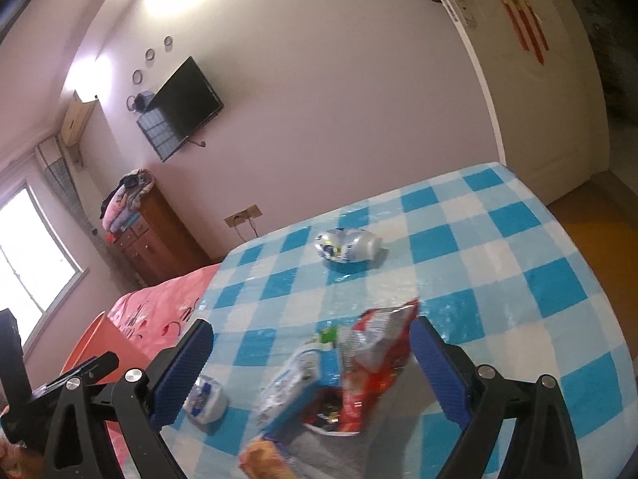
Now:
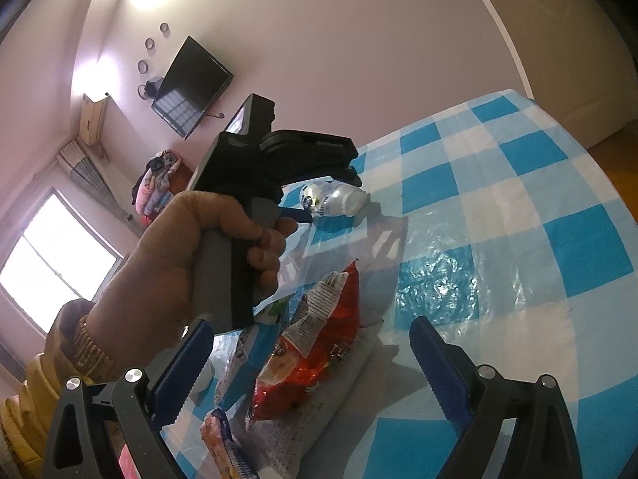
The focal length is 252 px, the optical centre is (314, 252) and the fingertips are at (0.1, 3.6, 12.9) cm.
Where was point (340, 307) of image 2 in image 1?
[403, 331]
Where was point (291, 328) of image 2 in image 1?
[361, 350]
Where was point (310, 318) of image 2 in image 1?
[381, 340]
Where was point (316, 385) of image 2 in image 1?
[385, 392]
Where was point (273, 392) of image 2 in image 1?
[359, 401]
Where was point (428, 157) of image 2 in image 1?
[430, 218]
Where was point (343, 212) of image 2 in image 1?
[369, 258]
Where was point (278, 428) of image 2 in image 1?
[343, 437]
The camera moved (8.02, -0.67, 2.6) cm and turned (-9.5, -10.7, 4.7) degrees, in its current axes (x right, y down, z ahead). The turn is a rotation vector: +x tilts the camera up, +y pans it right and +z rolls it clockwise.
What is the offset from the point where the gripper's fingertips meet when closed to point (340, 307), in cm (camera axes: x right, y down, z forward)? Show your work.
Match in image 1: (403, 331)
Lens distortion: too large to triangulate
Depth by eye ≈ 12.4 cm
Right of the camera = (x - centre x) × depth / focal length = (340 - 314) × 12.4 / 252 = 1.3 cm
Down from the camera = (y - centre y) × depth / focal length = (307 - 252) × 12.4 / 252 = 2.7 cm
Offset = (right, down, depth) - fingertips = (1.3, 2.7, 12.4) - (0.1, 3.6, 12.9) = (1.2, -0.9, -0.5) cm
Would closing now pinch that exact spot? yes
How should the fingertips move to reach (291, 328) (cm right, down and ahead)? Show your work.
Match in image 1: (361, 350)
Lens distortion: small
Corrected for the turn = (361, 350) rotated by (9.5, 10.7, -4.7) degrees = (415, 302)
Shift in x = 415 - 291 = 124 px
Pixels from centre = 415 - 314 = 101 px
Depth = (focal length × move right - pixels from centre × move ahead) / shift = (252 × 8.02 - 101 × 2.6) / 124 = (2021.04 - 262.6) / 124 = 1758.44 / 124 = 14.2 cm
Right of the camera ≈ -1.3 cm
Down from the camera ≈ 4.5 cm
Offset = (right, down, depth) - fingertips = (-1.3, 4.5, 14.2) - (0.1, 3.6, 12.9) = (-1.4, 0.9, 1.3) cm
Would closing now pinch that exact spot? maybe
